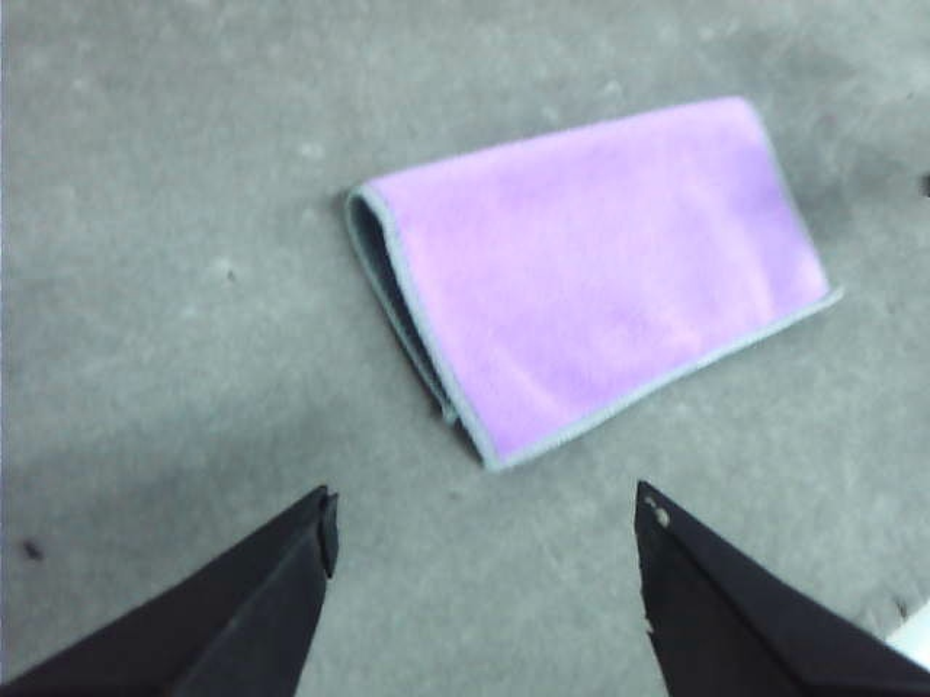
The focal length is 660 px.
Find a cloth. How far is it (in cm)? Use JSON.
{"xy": [589, 262], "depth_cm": 31.3}
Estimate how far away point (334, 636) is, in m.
0.23
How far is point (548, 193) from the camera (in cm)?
31.0
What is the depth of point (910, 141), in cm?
45.0
